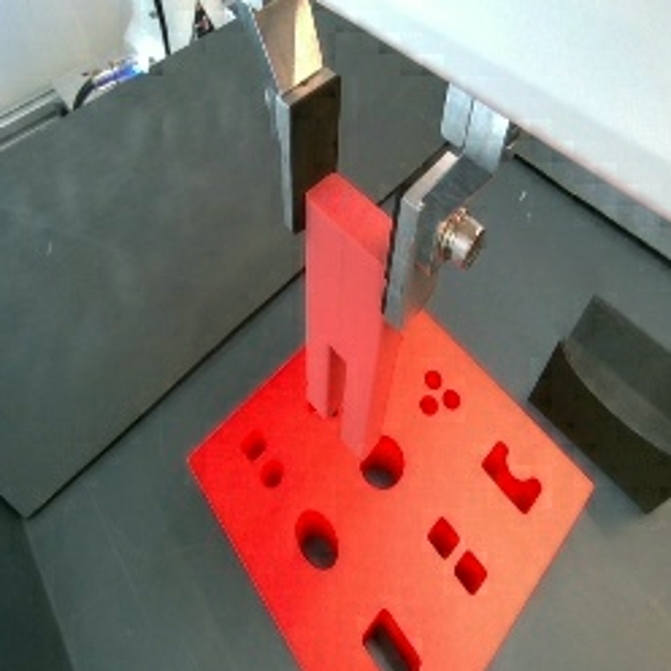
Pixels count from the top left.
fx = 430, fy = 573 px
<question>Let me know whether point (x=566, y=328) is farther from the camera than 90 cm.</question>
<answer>No.</answer>
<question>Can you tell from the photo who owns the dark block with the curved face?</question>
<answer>No, the photo doesn't show that.</answer>
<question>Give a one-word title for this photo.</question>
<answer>Insertion</answer>
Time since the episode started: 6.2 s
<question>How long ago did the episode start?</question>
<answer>6.2 s ago</answer>
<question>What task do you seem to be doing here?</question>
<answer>Inserting a pronged peg into a board</answer>
